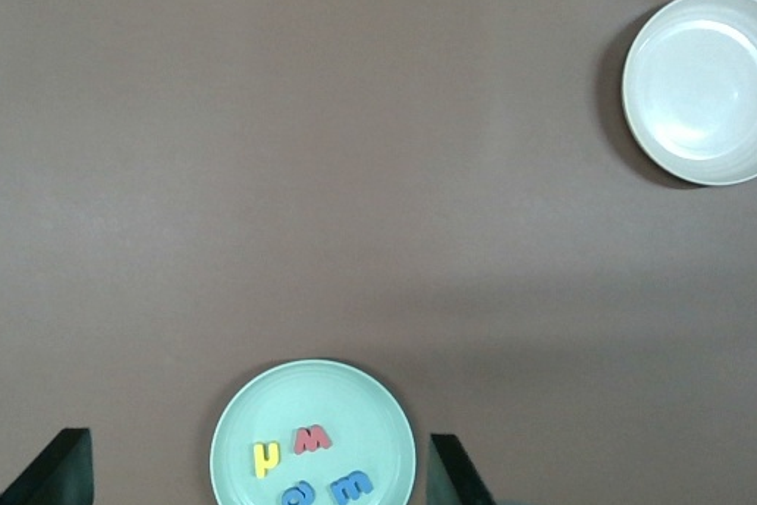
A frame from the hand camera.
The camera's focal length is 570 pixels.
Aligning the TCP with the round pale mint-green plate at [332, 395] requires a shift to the right.
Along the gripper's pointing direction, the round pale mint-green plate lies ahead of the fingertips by 398 mm.
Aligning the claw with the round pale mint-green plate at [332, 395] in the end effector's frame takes 45 mm to the right and 122 mm down.
